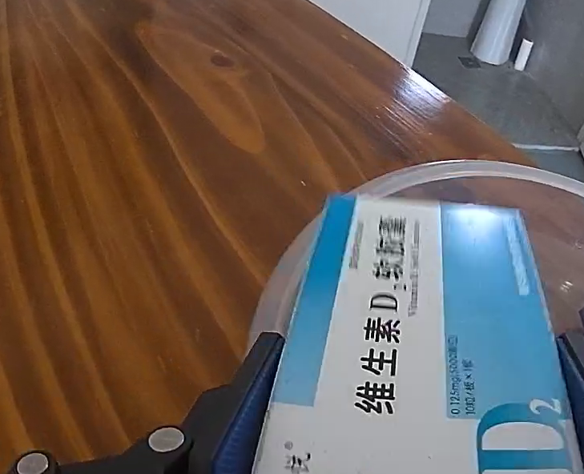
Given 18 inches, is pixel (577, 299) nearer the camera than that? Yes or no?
yes
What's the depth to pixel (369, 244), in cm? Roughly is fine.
13 centimetres
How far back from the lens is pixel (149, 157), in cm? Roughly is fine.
25 centimetres
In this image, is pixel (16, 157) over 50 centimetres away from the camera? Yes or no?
no
